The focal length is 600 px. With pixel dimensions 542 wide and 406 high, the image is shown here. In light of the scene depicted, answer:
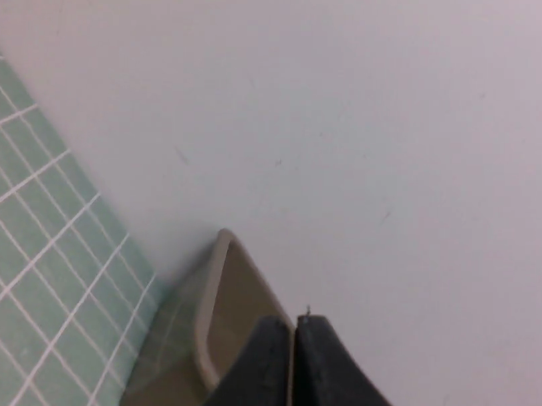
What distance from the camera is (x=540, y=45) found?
0.497m

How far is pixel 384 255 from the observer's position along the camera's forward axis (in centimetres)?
58.0

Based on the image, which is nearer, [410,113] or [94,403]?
[94,403]

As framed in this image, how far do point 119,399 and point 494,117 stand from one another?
0.381m

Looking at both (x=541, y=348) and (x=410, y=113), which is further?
(x=541, y=348)

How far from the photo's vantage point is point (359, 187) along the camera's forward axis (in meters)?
0.555

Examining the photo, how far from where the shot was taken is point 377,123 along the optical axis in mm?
533

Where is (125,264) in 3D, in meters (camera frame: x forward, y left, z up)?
(0.535, 0.128, -0.055)

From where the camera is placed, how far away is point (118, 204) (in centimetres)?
57.3

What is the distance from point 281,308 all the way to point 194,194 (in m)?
0.142

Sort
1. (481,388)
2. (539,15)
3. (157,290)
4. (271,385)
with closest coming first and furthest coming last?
(271,385) < (539,15) < (157,290) < (481,388)

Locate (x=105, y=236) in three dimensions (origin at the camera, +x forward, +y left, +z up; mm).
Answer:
(529, 144, -29)

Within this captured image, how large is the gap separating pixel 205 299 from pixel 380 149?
0.215 metres

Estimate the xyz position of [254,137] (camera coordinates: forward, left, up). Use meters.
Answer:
(0.544, 0.014, 0.059)

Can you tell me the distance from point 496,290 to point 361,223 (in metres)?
0.151

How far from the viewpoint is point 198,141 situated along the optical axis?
1.797 ft

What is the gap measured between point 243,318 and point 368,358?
0.140m

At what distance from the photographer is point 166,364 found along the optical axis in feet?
1.371

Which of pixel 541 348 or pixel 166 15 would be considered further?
pixel 541 348

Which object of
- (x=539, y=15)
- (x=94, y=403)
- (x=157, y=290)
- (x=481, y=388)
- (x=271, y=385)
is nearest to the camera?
(x=271, y=385)

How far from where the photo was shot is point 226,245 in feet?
1.763

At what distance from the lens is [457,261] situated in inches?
22.75

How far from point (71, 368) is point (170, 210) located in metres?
0.202
